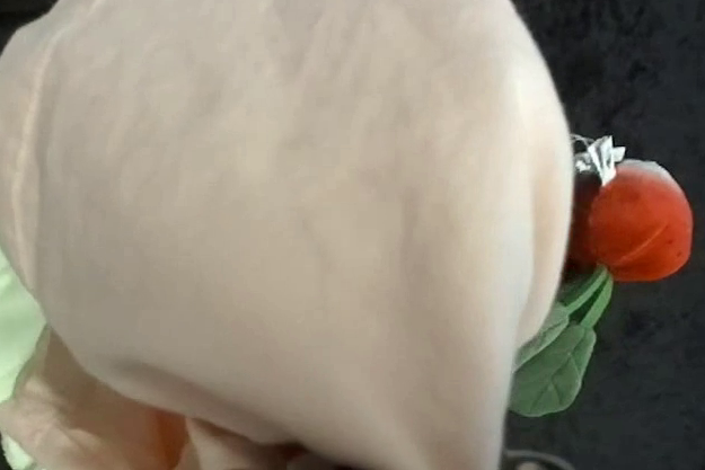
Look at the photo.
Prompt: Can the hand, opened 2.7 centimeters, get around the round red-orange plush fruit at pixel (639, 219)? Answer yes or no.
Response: no

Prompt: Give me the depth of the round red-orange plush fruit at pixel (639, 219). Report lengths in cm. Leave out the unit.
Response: 50.8

